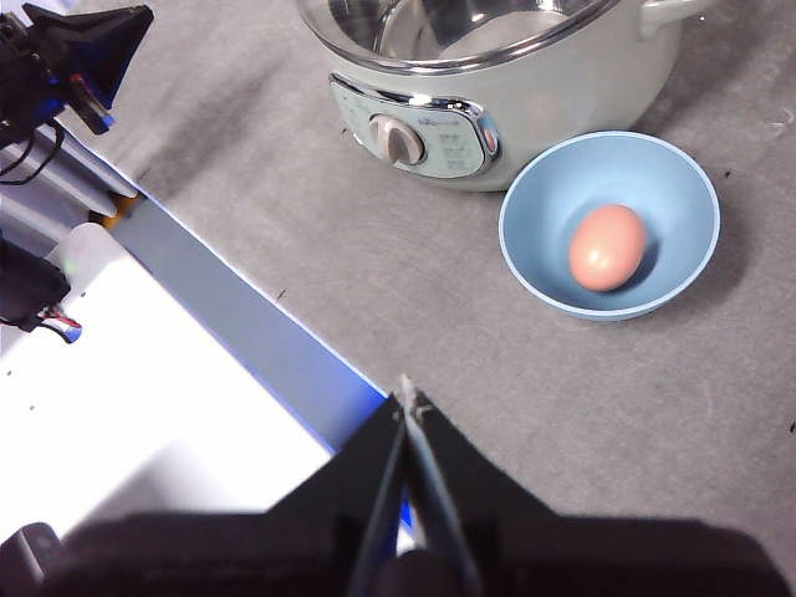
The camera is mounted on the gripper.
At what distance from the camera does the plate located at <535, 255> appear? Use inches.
In camera coordinates, the plate located at <535, 255> has a depth of 14.6 inches.
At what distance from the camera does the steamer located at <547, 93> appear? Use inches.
In camera coordinates, the steamer located at <547, 93> has a depth of 12.4 inches.
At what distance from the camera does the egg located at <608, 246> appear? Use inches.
In camera coordinates, the egg located at <608, 246> has a depth of 13.1 inches.
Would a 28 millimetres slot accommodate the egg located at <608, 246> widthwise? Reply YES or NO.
NO
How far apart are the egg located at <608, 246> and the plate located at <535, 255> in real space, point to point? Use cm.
The distance from the egg located at <608, 246> to the plate located at <535, 255> is 5.1 centimetres.
